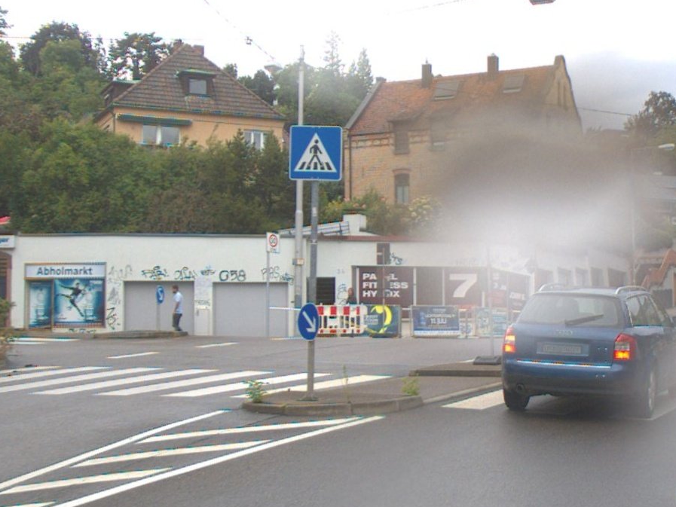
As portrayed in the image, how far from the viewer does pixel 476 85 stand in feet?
245

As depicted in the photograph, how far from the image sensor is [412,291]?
43823mm

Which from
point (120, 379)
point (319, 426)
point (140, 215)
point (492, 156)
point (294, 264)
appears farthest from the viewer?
point (492, 156)

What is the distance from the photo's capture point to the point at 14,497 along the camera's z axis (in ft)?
27.9

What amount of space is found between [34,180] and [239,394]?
111ft

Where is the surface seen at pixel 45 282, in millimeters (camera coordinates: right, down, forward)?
(-10080, 977, 42739)

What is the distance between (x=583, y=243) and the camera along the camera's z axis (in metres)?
58.7

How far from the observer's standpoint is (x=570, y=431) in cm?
1254

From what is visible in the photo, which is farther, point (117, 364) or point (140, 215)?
point (140, 215)

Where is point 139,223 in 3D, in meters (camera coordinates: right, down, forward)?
(-7.65, -1.10, 47.64)

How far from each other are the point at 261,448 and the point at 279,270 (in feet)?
103

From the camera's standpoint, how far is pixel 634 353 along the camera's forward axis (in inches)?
507

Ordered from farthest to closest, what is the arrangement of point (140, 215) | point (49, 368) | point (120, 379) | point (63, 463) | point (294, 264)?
1. point (140, 215)
2. point (294, 264)
3. point (49, 368)
4. point (120, 379)
5. point (63, 463)

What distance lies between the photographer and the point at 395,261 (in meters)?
43.7

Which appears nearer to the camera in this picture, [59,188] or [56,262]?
[56,262]

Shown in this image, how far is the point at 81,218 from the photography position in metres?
47.7

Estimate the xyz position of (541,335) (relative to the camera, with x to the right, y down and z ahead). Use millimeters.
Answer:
(2212, 849, 13105)

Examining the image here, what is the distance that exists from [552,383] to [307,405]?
2705 mm

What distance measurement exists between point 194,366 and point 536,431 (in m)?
9.25

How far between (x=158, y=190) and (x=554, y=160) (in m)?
30.3

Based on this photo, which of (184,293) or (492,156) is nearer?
(184,293)

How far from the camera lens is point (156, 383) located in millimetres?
17757

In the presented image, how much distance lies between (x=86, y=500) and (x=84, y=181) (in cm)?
4032
